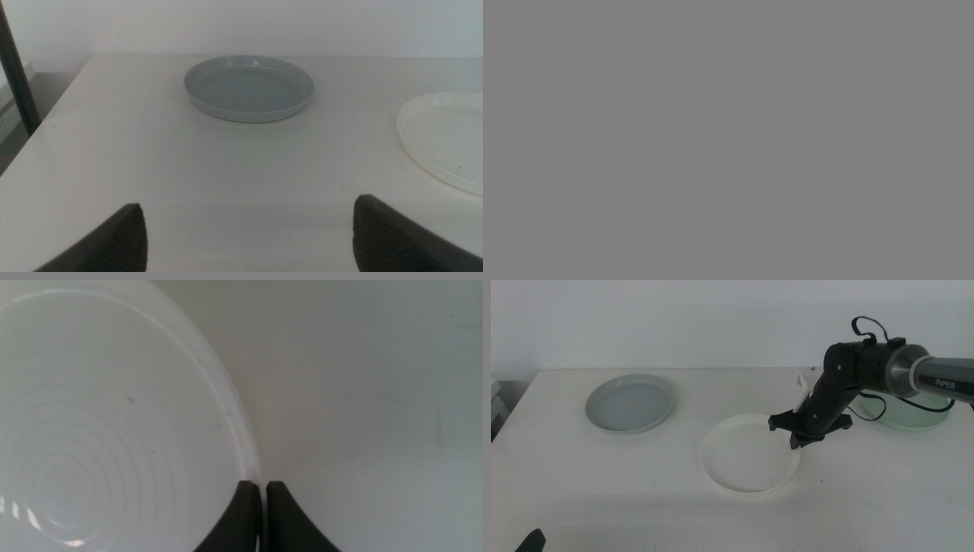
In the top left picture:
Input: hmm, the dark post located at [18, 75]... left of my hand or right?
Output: left
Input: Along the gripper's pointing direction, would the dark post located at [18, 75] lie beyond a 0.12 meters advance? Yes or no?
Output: yes
